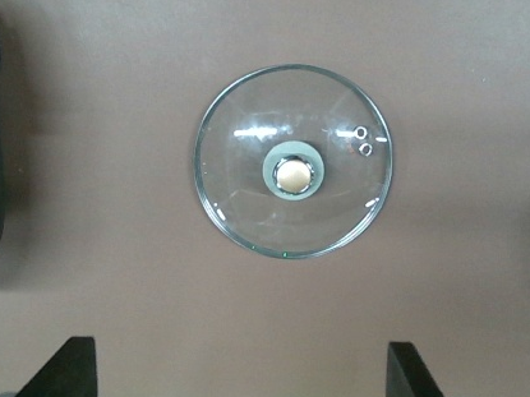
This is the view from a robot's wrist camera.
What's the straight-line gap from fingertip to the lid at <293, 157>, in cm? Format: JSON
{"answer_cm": 40.2}

